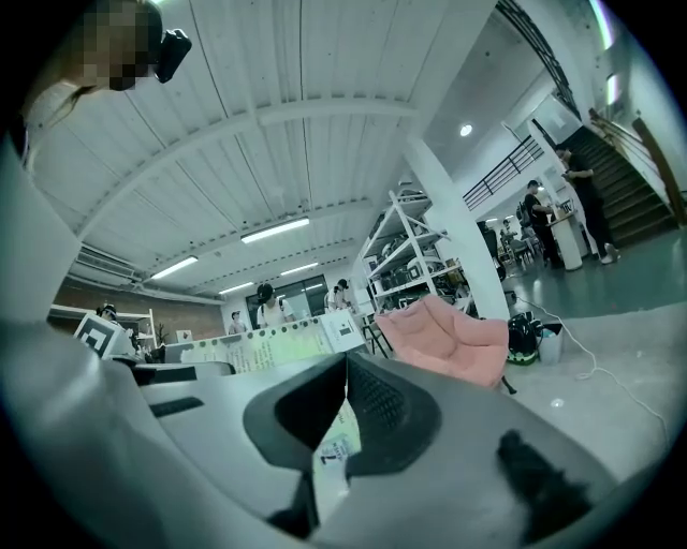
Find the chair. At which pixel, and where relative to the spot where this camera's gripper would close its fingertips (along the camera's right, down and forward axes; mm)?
[451, 338], offset (807, 446, 975)

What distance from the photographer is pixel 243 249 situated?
11.205 feet

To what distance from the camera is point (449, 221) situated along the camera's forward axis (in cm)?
151.4

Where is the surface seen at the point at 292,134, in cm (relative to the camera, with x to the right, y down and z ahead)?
(-61.2, -155.5, 143.7)

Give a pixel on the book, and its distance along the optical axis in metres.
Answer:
(269,349), 0.177 metres

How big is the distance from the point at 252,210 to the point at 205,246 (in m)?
1.370

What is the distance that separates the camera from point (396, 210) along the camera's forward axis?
1.767m

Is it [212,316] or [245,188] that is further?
[212,316]

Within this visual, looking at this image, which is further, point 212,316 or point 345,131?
point 212,316

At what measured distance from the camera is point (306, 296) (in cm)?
542.7

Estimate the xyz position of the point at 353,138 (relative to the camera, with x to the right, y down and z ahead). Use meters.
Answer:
(0.080, -1.736, 1.738)

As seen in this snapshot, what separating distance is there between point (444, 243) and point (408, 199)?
6.364 m

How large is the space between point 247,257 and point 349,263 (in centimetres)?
338.6

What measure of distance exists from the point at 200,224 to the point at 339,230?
3.119m

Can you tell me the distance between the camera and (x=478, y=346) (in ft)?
2.861

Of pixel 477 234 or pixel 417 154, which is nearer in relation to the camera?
pixel 477 234

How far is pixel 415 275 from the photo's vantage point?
1.820 metres

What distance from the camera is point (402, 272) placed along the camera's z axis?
2.144m

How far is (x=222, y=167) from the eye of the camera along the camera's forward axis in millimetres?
1450
